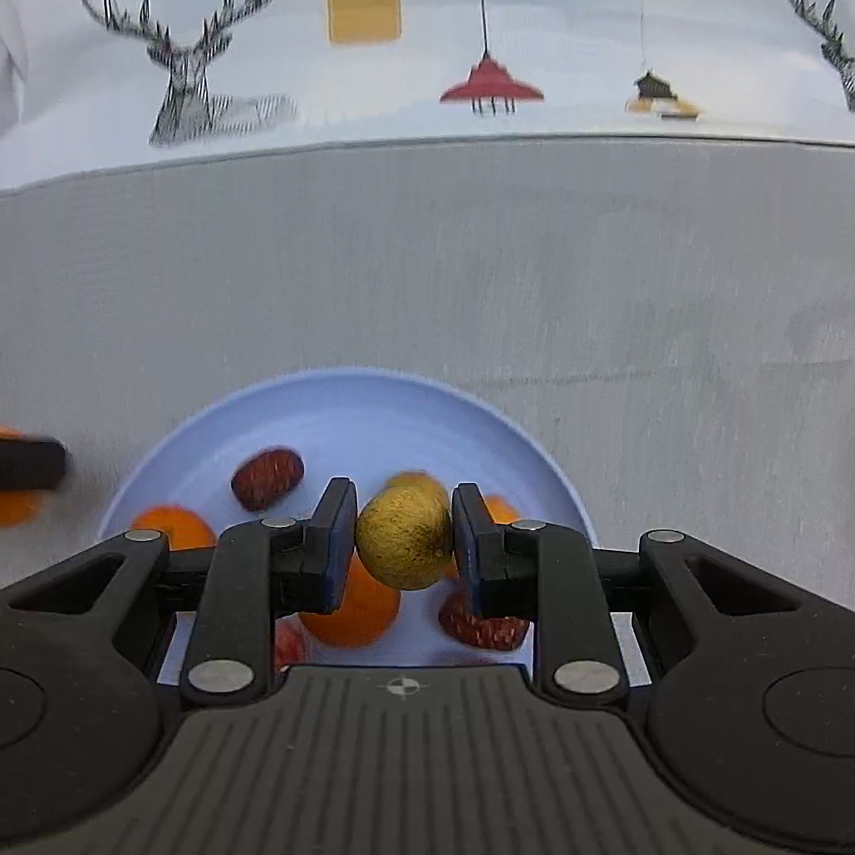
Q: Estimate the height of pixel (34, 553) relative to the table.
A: ~0.0 centimetres
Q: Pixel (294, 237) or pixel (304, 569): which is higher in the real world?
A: pixel (304, 569)
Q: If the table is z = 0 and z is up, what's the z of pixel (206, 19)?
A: ~6.4 centimetres
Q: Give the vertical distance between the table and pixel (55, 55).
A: ~7.1 centimetres
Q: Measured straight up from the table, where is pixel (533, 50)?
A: ~2.2 centimetres
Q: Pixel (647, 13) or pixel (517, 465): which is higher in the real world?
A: pixel (647, 13)
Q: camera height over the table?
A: ~24.6 centimetres
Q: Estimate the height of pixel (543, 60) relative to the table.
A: ~1.5 centimetres
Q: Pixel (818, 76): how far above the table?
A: ~2.1 centimetres
